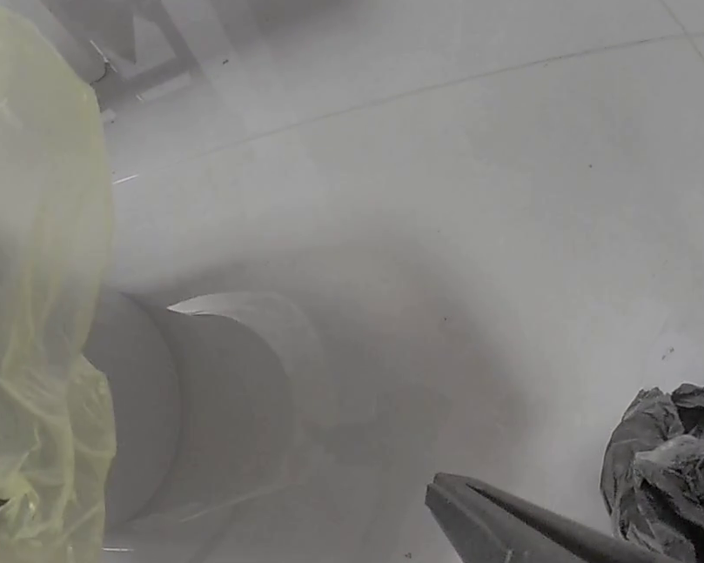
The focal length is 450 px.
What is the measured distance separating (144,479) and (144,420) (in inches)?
1.63

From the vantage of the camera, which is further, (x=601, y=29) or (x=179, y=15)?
(x=179, y=15)

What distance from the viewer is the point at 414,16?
0.327 meters

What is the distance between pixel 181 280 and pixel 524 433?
234 millimetres

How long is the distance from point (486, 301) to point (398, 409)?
0.080 meters

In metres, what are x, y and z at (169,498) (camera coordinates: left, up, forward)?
(0.111, -0.143, 0.260)

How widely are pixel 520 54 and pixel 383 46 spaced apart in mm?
101

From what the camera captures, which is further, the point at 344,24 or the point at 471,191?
the point at 344,24

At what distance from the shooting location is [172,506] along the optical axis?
25.8 cm

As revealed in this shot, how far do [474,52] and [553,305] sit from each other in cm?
18.4

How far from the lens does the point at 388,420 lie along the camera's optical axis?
0.859ft

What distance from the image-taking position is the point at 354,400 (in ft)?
0.872

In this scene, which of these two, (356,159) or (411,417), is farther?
(356,159)

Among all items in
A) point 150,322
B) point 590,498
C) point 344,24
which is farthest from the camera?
point 344,24

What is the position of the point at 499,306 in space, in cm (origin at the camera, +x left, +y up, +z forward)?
(-8.6, -1.5, 26.9)

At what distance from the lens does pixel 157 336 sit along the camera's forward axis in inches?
11.07

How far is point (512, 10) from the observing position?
320 mm

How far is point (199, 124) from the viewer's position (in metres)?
0.322

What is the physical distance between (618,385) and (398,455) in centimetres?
13.2

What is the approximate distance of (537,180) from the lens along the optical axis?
0.284 meters

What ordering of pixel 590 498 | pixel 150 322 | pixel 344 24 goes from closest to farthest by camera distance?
pixel 590 498
pixel 150 322
pixel 344 24

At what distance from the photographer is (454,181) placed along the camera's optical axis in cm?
28.9

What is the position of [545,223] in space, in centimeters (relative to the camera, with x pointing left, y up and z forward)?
(-11.9, 3.4, 27.7)
